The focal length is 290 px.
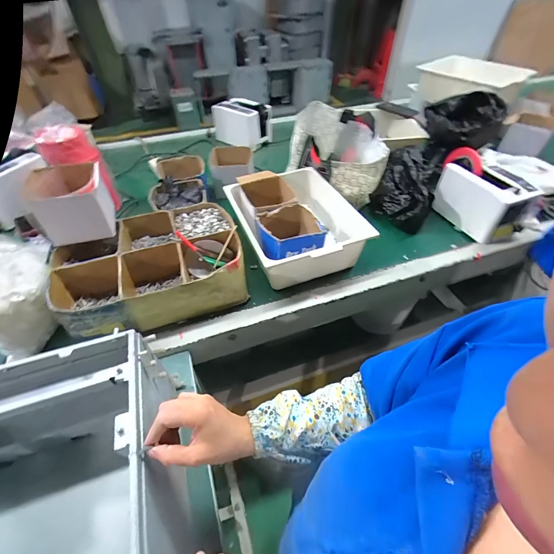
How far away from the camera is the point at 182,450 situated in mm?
318

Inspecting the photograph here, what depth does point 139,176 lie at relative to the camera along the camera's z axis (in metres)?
1.145

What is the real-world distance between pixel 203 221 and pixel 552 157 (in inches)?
61.34

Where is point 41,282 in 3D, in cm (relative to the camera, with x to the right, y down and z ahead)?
(-47.6, 1.1, 58.6)

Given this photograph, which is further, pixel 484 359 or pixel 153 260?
pixel 153 260

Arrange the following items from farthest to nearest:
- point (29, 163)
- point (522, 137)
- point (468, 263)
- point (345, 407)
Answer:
1. point (522, 137)
2. point (29, 163)
3. point (468, 263)
4. point (345, 407)

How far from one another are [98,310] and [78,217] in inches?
8.87

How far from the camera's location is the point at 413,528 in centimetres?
17.5

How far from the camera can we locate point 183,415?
12.46 inches

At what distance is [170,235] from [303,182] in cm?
42.0

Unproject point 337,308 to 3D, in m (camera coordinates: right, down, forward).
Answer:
(0.153, 0.079, 0.725)

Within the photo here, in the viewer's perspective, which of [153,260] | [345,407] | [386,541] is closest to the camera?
[386,541]

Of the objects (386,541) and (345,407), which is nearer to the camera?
(386,541)

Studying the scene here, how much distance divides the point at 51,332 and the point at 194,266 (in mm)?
326

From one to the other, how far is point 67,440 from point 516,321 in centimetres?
66.6

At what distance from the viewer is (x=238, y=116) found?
1154 millimetres

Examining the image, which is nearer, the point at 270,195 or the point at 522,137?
the point at 270,195

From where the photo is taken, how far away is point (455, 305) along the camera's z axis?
1410 mm

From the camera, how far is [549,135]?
1.089 metres

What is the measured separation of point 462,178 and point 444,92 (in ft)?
2.125

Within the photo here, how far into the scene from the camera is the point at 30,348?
1.919ft

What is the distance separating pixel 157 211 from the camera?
0.769 meters

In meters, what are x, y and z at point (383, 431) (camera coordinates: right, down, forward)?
(0.090, 0.130, 0.243)
